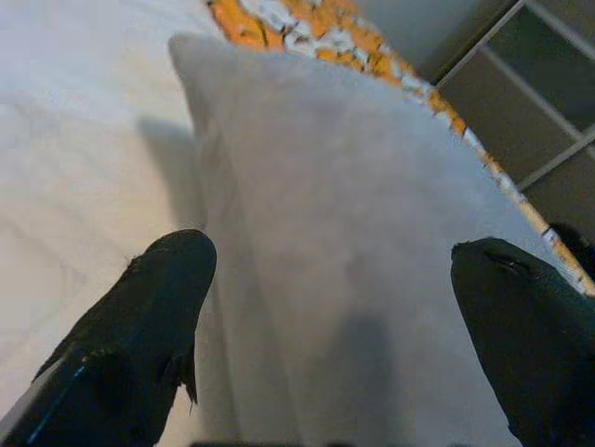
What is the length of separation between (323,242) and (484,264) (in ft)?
0.30

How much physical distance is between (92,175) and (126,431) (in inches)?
9.35

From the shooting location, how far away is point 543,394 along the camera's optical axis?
0.07 m

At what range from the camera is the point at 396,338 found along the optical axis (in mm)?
140

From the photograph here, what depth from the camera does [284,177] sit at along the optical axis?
20.3cm

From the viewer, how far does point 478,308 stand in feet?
0.29

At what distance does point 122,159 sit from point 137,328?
0.25 meters

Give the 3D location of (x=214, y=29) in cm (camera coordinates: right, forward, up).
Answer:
(-11.6, 51.7, 27.0)

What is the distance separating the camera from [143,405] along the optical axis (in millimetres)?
67

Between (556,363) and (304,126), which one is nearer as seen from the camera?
(556,363)

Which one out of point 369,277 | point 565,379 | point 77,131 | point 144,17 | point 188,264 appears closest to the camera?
point 565,379

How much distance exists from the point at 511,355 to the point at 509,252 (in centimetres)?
2.3

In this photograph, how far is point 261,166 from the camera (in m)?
0.21

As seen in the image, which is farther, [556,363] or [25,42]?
[25,42]

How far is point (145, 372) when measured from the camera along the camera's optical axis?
0.215ft

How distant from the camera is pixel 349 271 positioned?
0.533ft

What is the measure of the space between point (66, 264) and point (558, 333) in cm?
22.9

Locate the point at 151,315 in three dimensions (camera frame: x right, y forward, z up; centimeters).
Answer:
(-2.6, 6.7, -1.5)

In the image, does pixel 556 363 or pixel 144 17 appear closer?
pixel 556 363

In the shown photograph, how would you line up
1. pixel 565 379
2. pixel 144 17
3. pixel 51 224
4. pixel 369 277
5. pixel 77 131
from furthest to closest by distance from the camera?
pixel 144 17 > pixel 77 131 > pixel 51 224 > pixel 369 277 > pixel 565 379

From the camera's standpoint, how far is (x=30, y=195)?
0.744 feet

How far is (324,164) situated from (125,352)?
15.6 cm

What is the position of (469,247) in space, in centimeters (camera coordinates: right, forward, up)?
(4.3, 9.7, -0.5)
